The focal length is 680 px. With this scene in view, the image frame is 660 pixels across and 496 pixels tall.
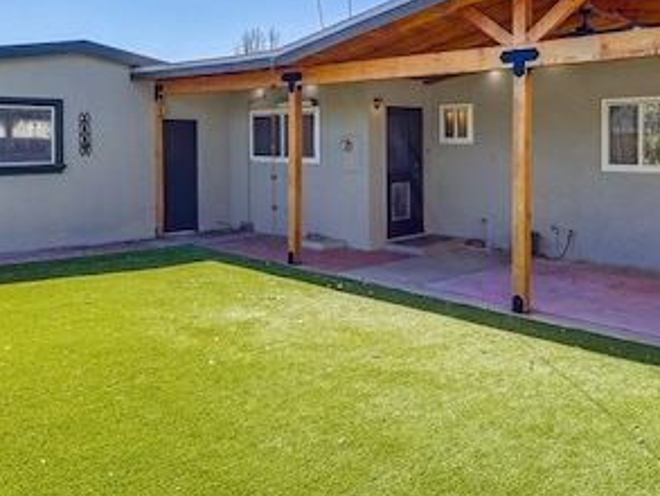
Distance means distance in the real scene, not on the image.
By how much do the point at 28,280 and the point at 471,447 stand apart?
21.7 feet

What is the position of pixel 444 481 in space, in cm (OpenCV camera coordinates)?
(60, 118, 369)

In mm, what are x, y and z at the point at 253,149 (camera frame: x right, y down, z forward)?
(-1452, -1910, 12825)

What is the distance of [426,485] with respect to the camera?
12.0 ft

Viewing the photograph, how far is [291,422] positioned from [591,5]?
202 inches

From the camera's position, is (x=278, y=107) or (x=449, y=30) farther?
(x=278, y=107)

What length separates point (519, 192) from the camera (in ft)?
22.1

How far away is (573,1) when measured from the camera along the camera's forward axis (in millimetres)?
5930

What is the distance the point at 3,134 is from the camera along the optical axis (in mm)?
10613

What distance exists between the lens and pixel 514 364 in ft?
18.0

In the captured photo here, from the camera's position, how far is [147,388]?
499cm

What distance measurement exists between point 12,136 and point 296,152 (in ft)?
15.3

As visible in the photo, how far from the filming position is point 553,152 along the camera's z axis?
33.2 feet

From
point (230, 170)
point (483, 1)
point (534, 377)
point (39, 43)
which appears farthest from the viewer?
point (230, 170)

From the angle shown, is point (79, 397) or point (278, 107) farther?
point (278, 107)

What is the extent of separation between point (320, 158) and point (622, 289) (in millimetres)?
5315

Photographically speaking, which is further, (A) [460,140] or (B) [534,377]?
(A) [460,140]

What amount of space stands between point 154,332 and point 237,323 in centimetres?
79

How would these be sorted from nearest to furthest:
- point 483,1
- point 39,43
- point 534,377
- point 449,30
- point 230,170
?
point 534,377
point 483,1
point 449,30
point 39,43
point 230,170

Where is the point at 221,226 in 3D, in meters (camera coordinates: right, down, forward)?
(-2.12, -0.47, 13.44)

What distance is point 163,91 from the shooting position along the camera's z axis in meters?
12.1

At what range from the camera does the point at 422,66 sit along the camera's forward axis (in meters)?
7.50

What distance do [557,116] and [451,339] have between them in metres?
5.25
